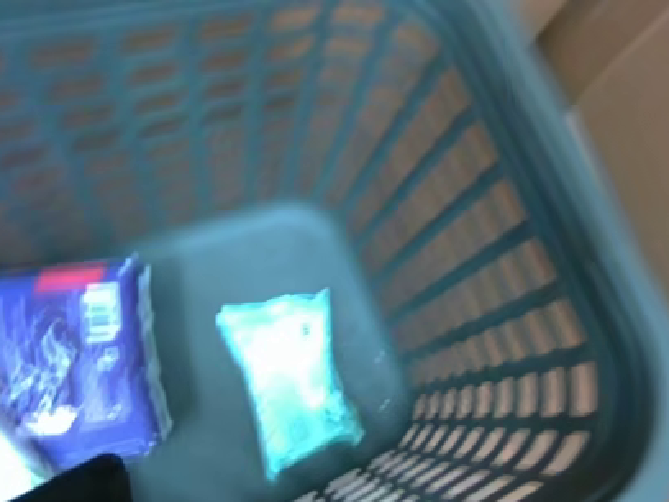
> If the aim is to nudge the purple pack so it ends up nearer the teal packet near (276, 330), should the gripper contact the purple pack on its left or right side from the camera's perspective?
left
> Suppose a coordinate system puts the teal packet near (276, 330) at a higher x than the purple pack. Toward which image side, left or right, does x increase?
right
